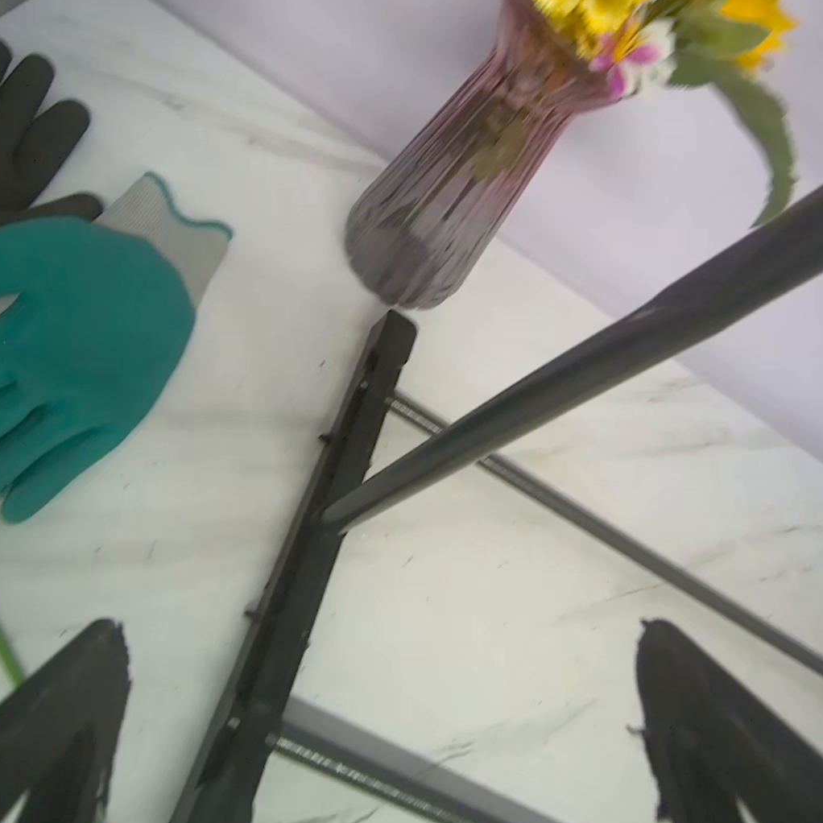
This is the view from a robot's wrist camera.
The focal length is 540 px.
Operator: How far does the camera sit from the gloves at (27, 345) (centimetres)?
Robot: 27.2 cm.
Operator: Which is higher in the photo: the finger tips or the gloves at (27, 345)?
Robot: The gloves at (27, 345).
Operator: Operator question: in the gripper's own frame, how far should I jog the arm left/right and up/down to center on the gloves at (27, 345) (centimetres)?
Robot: Left: 18.1 cm / down: 3.5 cm.
